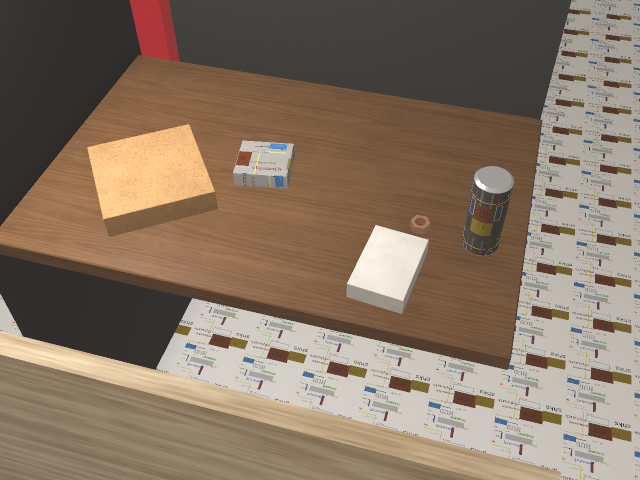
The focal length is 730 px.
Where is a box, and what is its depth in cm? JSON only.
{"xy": [387, 269], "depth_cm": 100.9}
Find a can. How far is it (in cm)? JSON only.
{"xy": [487, 210], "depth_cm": 99.1}
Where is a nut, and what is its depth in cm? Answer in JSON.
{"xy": [422, 221], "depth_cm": 110.4}
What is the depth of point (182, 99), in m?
1.330
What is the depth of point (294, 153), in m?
1.212
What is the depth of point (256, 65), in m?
1.611
